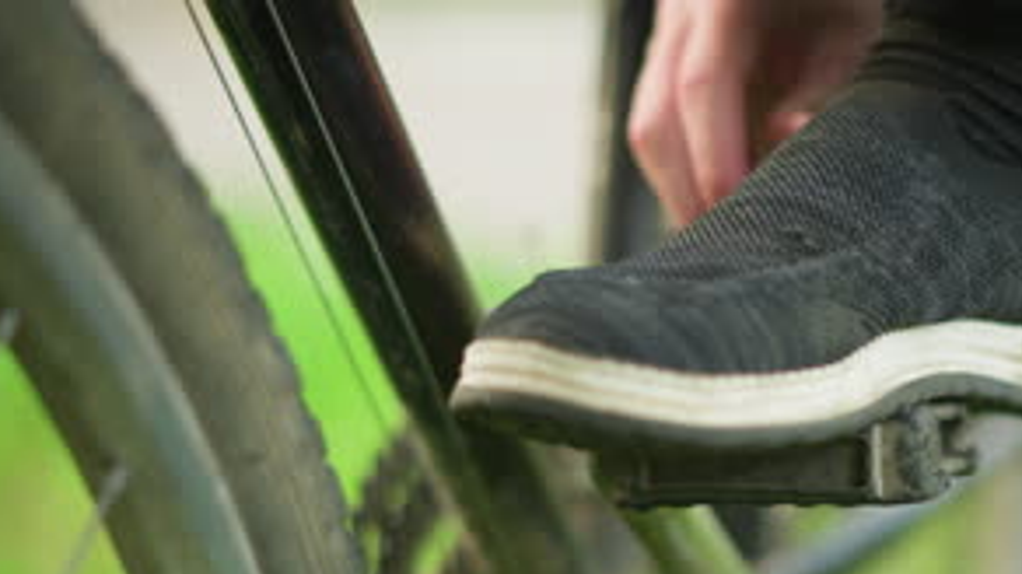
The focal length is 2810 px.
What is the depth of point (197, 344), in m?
0.96
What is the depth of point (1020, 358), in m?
1.05
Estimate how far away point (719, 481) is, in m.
0.93
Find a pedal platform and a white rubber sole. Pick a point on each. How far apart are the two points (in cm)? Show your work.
Pedal platform: pixel (806, 470), depth ≈ 94.4 cm
White rubber sole: pixel (841, 379), depth ≈ 93.2 cm
Difference in the image plane ≈ 3.2 cm
Depth difference = 94.4 - 93.2 = 1.2 cm
Distance = √(difference in the image plane² + depth difference²) = √(3.2² + 1.2²) = 3.4 cm
